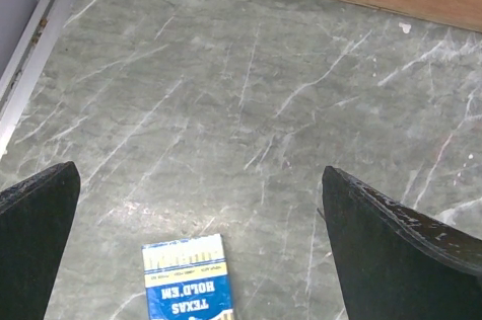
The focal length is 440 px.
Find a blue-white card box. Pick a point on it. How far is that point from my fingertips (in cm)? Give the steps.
Where the fingertips would meet: pixel (198, 174), depth ≈ 14.9 cm
Blue-white card box: pixel (190, 299), depth ≈ 33.8 cm
Ahead = object depth - fingertip depth = 33.8 - 14.9 = 18.9 cm
Right of the fingertips ≈ -1.4 cm
Down from the fingertips ≈ 11.9 cm
Total distance = √(ahead² + right² + down²) = √(18.9² + (-1.4)² + 11.9²) = 22.4 cm
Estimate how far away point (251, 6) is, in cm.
43.7
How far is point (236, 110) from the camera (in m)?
0.405
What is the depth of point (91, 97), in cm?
41.1
